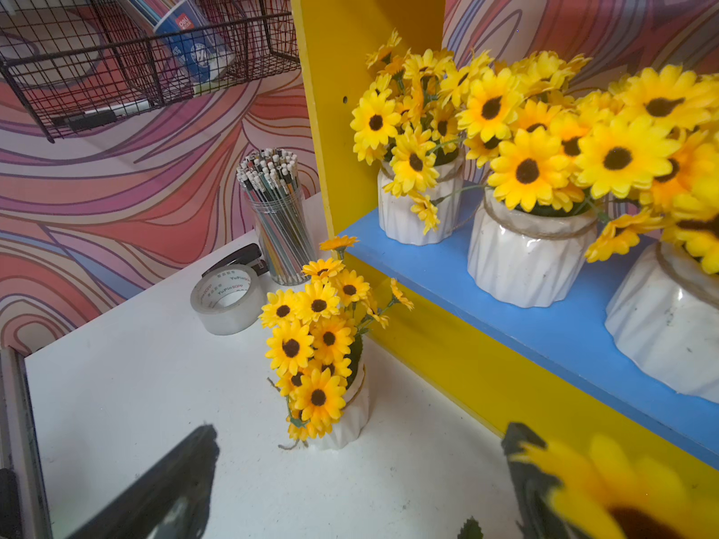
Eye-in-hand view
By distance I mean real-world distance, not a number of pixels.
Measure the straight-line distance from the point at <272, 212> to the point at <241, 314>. roughly 14.5 cm
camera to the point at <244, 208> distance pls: 65.3 cm.
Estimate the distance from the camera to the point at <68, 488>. It's about 31.9 cm away.
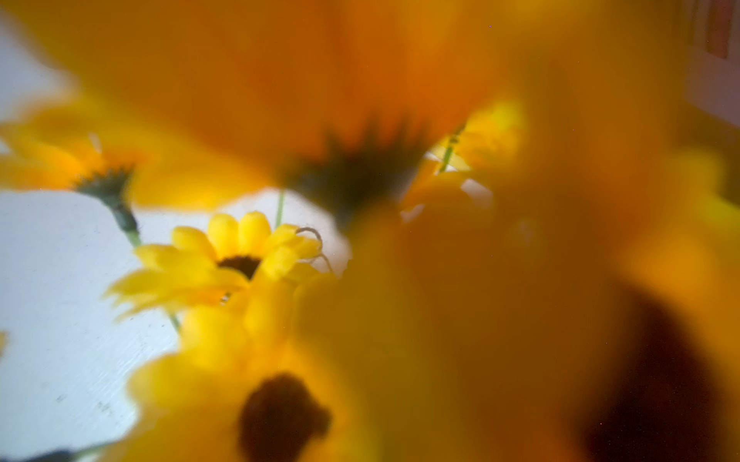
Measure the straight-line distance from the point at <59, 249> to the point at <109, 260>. roughly 3.5 cm
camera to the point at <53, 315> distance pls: 15.6 cm.
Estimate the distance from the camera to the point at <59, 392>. It's about 14.1 cm away.
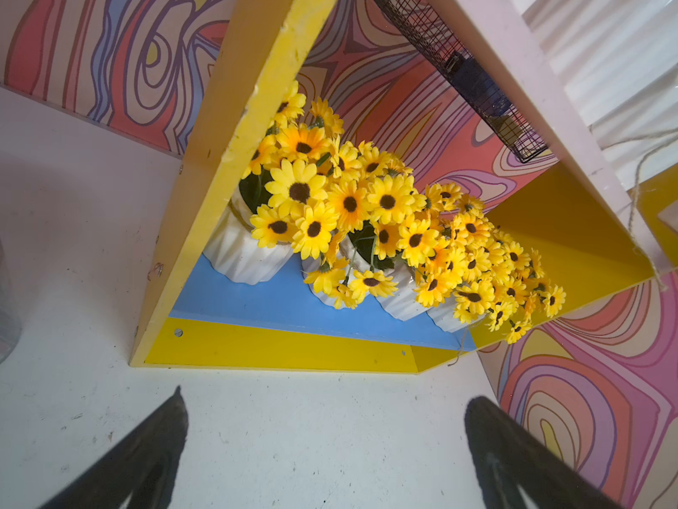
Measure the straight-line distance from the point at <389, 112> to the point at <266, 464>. roughly 58.7 cm
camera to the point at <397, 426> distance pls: 50.5 cm.
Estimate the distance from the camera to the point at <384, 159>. It's about 27.3 cm away.
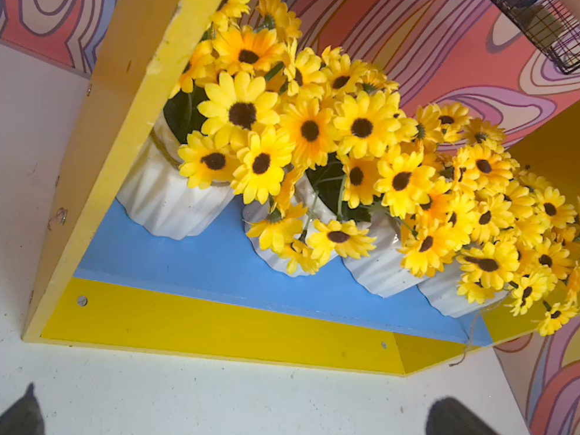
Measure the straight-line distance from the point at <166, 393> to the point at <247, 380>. roughly 9.7 cm
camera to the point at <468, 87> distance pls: 73.9 cm.
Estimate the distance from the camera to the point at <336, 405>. It's about 51.2 cm away.
